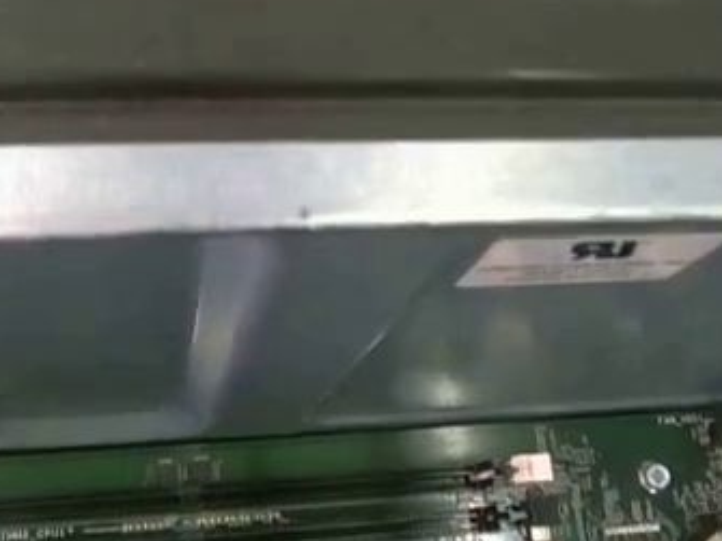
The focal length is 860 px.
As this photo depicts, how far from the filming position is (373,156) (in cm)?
6.4

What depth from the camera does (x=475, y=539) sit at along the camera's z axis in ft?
0.67

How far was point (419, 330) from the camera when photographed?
0.13 meters

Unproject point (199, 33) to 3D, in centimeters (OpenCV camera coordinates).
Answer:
(-1.2, -1.7, 6.3)

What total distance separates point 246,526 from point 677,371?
3.97 inches

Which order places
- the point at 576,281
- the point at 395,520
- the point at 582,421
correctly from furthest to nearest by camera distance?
1. the point at 582,421
2. the point at 395,520
3. the point at 576,281

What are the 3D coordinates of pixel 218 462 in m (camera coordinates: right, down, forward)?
(-0.034, 0.046, 0.200)

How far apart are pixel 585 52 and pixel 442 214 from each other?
0.02 m

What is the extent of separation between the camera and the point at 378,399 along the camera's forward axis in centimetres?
17.6

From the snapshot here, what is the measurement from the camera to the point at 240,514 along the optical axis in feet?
0.64

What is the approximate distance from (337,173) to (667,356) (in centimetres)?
12.5

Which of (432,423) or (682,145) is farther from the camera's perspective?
(432,423)

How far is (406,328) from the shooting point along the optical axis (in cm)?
13.0

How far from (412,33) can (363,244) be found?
0.053 ft

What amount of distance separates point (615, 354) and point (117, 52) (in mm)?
125

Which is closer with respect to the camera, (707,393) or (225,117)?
(225,117)

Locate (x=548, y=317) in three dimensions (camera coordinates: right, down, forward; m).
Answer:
(0.028, 0.007, 0.134)

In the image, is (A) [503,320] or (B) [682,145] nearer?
(B) [682,145]

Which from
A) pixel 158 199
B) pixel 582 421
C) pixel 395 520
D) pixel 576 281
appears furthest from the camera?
pixel 582 421

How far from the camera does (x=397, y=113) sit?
65mm

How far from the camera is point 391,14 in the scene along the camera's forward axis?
67 millimetres

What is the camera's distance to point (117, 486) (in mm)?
193

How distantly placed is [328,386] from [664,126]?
0.10m
